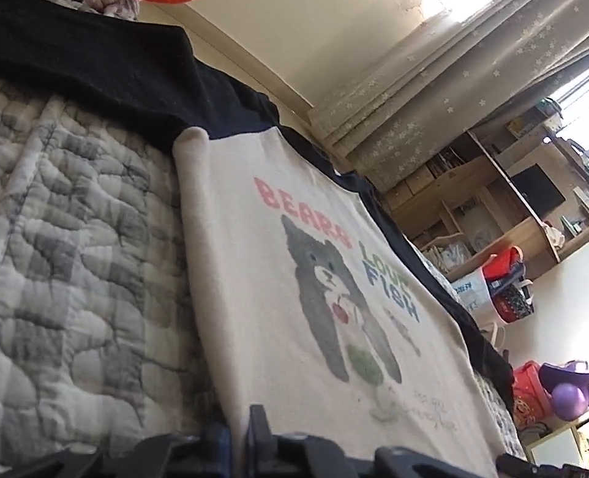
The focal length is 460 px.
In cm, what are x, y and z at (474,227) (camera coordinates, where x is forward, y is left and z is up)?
(253.4, -104.8, 9.0)

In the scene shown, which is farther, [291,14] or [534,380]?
[291,14]

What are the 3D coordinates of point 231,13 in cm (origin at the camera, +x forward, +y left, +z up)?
(209.5, 27.6, 114.7)

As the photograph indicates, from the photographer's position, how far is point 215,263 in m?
0.191

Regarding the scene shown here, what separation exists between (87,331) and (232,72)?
2.120 m

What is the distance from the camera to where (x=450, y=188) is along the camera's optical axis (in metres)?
2.610

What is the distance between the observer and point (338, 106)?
2.310 m

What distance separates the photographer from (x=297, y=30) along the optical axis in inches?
87.33

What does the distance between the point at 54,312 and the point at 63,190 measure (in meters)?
0.062

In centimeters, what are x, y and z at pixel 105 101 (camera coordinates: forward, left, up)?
(22.1, 9.7, 7.6)

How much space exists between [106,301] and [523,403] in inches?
75.79

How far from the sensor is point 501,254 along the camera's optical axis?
202.5cm

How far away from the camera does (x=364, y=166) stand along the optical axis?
2546mm

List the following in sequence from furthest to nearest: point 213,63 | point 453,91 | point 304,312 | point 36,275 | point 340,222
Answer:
point 453,91
point 213,63
point 340,222
point 304,312
point 36,275

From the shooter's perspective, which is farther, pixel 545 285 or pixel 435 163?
pixel 435 163

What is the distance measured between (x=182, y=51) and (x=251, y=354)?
23.9cm

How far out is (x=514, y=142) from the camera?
265.1cm

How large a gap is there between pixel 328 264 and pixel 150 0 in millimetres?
347

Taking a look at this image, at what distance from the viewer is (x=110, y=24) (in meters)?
0.295

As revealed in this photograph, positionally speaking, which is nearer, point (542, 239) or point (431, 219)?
point (542, 239)

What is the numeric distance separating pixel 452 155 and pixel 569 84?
1.030 metres

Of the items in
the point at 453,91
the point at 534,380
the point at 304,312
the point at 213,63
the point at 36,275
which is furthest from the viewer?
the point at 453,91

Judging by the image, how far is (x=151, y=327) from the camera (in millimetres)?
159
